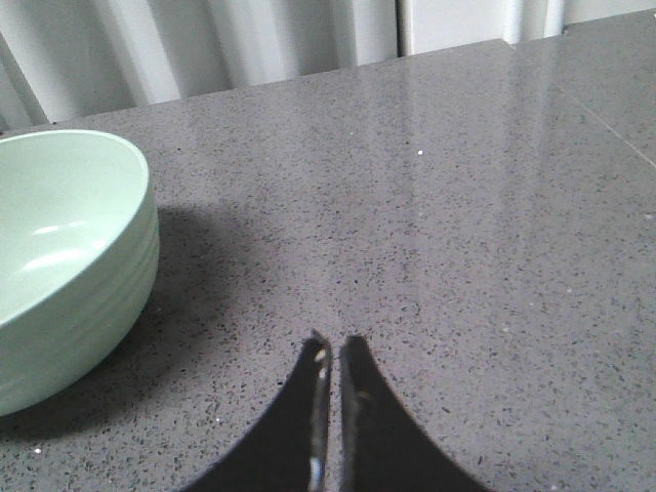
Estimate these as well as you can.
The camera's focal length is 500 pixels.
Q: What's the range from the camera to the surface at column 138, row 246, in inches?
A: 10.1
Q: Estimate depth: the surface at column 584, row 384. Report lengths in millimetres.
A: 249
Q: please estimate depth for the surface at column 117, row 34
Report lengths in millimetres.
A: 573
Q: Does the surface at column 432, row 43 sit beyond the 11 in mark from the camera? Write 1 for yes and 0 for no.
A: 1
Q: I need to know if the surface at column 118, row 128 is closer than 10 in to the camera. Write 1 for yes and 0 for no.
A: 0
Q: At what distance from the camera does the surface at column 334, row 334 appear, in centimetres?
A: 29.5
